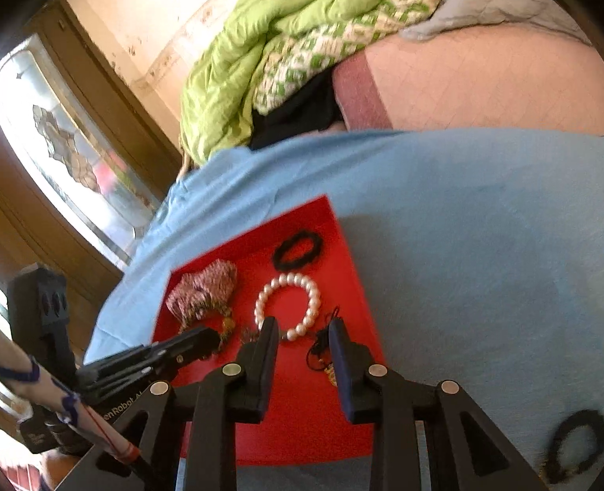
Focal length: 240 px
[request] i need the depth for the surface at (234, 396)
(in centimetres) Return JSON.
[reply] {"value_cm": 6.2}
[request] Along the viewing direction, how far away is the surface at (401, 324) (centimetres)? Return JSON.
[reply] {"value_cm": 16.2}
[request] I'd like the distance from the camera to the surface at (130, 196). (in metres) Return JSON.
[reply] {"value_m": 0.842}
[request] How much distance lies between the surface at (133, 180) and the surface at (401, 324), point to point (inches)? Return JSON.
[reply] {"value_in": 44.2}
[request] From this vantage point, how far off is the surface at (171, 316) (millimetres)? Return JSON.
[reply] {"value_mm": 270}
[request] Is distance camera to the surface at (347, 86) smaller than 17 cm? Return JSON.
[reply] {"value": false}
